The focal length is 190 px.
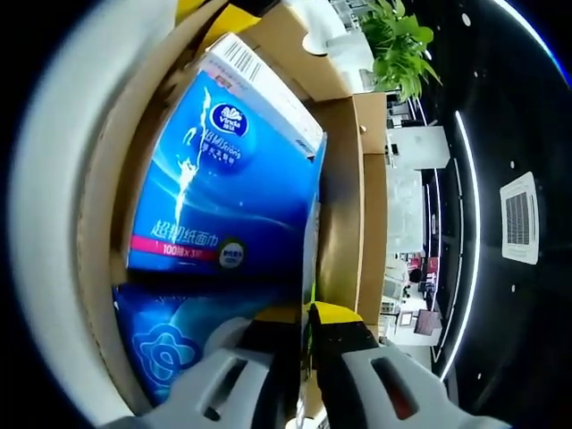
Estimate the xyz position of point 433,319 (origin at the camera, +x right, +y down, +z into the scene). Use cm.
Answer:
(221.0, 166.5, 218.0)

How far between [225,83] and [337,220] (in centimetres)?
13.0

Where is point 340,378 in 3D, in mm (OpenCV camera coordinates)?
(15, 56, 47)

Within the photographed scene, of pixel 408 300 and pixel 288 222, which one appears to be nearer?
pixel 288 222

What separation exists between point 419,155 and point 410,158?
294 mm

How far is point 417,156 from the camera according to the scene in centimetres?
421.4

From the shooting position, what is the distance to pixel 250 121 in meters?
0.089

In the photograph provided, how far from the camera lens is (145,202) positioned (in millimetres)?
49

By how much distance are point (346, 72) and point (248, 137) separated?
2.216ft

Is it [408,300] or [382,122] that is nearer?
[382,122]

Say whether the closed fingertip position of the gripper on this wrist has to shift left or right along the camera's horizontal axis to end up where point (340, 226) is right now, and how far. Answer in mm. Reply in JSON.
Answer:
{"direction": "right", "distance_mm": 23}

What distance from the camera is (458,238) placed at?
132.52 inches

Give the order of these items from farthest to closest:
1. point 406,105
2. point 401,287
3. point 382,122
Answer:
point 406,105, point 401,287, point 382,122

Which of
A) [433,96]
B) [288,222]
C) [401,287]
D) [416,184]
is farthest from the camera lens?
[433,96]

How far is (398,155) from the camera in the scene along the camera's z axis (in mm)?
4537

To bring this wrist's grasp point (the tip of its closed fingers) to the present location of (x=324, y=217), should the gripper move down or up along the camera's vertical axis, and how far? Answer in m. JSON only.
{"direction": "up", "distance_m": 0.056}

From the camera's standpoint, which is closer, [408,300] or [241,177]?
[241,177]

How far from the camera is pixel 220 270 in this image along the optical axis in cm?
7.8

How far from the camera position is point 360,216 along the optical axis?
0.152 metres

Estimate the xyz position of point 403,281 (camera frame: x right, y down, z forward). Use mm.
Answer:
(1307, 789, 2024)

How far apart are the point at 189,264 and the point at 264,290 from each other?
5.5 centimetres

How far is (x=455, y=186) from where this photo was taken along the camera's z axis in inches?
138.02

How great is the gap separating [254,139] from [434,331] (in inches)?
236.16

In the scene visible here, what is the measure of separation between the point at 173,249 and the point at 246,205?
0.042 metres

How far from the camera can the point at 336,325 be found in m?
0.080

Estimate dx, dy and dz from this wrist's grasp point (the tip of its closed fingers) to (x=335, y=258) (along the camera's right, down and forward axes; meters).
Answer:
(0.019, -0.022, 0.025)

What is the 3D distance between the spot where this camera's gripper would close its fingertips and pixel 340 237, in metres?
0.053
